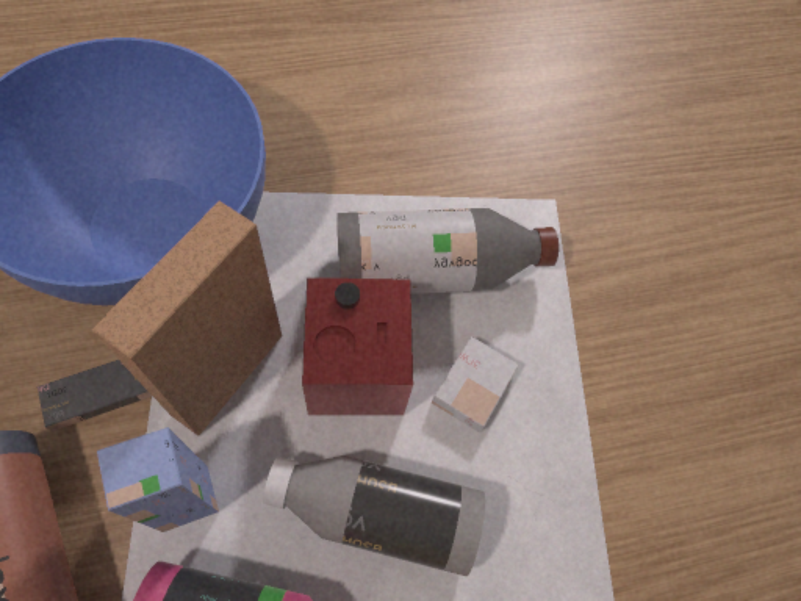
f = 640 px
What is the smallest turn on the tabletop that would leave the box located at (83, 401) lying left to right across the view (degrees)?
23 degrees
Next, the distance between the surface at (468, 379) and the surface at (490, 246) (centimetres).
9.6 centimetres
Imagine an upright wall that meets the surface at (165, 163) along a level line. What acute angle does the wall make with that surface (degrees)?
54 degrees
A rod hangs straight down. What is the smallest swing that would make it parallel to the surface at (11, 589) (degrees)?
65 degrees
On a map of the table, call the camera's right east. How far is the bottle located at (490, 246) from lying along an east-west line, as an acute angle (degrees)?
5 degrees
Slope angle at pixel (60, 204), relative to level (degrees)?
41 degrees
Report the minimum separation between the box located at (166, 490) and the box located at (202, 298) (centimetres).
2.2 centimetres
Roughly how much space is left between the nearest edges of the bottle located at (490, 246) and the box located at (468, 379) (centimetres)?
3.5 centimetres
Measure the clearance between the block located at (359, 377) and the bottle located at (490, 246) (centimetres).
0.9 centimetres
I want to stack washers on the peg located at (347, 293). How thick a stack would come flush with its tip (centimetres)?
0.7 centimetres
